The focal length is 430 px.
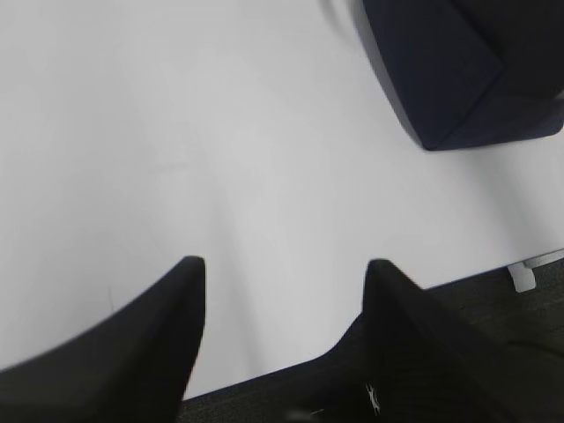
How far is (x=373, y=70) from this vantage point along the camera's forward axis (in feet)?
1.42

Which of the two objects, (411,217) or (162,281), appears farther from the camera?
(411,217)

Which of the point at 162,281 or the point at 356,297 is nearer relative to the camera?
the point at 162,281

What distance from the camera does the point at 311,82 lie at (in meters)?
0.42

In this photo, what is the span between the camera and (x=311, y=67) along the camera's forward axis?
42.8 cm

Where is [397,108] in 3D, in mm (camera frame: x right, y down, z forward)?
(110, -85, 416)

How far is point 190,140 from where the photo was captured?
0.39 metres

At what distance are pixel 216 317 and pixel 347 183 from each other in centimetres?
15.7

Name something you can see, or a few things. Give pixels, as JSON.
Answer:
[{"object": "bag", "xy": [458, 79]}]

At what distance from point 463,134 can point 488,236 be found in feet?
0.30

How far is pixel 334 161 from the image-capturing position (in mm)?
387

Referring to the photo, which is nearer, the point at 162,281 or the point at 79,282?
the point at 162,281

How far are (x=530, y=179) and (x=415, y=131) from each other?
0.11 metres

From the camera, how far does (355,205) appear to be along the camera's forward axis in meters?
0.37

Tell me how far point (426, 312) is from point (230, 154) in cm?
31.0

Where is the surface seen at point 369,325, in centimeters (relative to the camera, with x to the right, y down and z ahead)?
(2.3, 3.4, 11.5)

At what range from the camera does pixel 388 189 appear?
0.38m

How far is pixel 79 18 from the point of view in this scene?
0.43m
